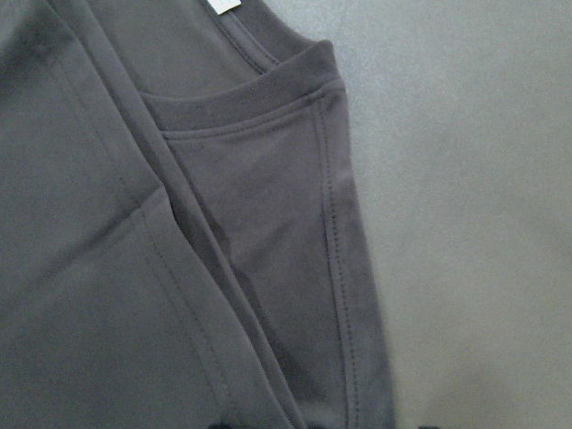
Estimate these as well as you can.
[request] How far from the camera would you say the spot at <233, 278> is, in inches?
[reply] 6.5
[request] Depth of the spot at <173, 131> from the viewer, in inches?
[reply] 7.3
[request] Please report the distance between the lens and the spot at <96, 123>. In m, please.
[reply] 0.193
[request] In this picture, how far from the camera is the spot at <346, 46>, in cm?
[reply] 18.0
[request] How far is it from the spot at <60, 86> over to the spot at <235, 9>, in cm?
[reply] 9.1
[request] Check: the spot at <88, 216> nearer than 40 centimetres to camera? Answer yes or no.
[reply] yes
